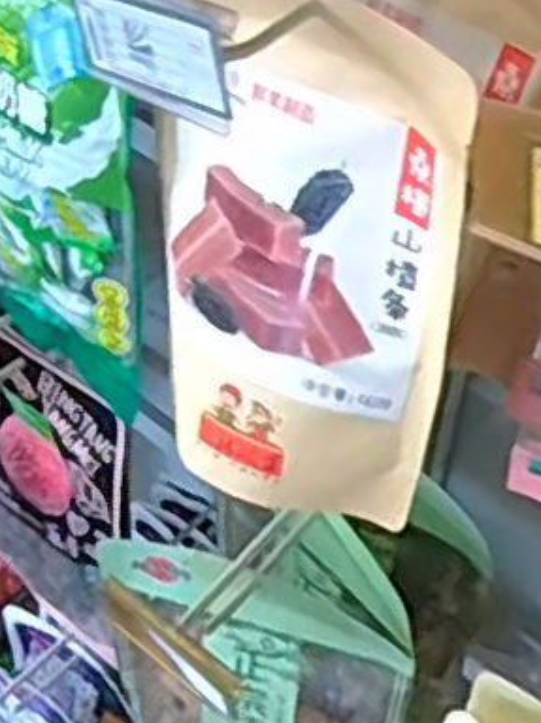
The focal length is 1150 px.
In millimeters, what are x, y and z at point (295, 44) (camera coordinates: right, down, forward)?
(9, -111, 399)

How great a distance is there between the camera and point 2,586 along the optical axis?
105.7 cm

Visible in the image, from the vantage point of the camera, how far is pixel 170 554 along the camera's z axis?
2.130 ft

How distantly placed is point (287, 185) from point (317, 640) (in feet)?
0.967

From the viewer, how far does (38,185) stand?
0.526 metres

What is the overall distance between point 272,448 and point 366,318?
0.084 metres

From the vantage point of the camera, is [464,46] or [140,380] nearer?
[464,46]

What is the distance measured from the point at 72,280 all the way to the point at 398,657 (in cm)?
26.1

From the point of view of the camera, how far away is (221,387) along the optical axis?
50.9cm

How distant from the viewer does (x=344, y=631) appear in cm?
64.7

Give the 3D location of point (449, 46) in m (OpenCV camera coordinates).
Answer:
(0.073, -0.128, 0.466)

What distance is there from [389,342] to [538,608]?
55.8 cm

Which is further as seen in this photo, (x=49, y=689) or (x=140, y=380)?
(x=49, y=689)

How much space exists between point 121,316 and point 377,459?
0.144 metres

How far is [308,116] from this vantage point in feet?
1.388

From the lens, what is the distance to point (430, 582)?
0.736 metres

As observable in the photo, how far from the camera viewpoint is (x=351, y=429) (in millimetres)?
500

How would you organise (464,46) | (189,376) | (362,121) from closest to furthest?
(362,121), (464,46), (189,376)

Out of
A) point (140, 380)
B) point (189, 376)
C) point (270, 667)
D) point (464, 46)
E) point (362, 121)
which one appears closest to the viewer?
point (362, 121)

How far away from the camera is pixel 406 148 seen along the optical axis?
0.409m

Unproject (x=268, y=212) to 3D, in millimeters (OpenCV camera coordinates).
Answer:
(-1, -58, 451)

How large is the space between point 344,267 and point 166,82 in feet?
0.422
